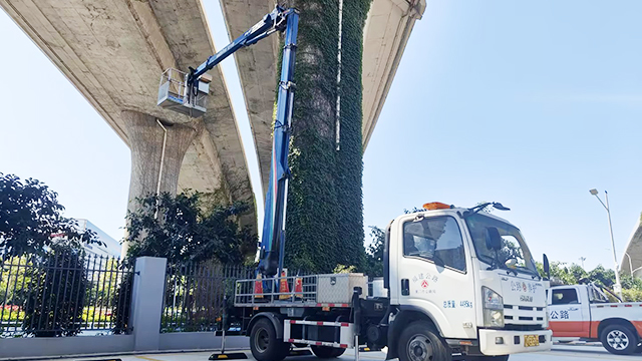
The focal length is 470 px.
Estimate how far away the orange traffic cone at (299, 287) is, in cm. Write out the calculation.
Edges: (298, 276), (298, 298)
True size ~ 37.8 cm
Size in pixels = 298 - 276 = 22 px
Depth = focal length * true size / size in pixels = 470 * 37.8 / 22 = 807.5 cm
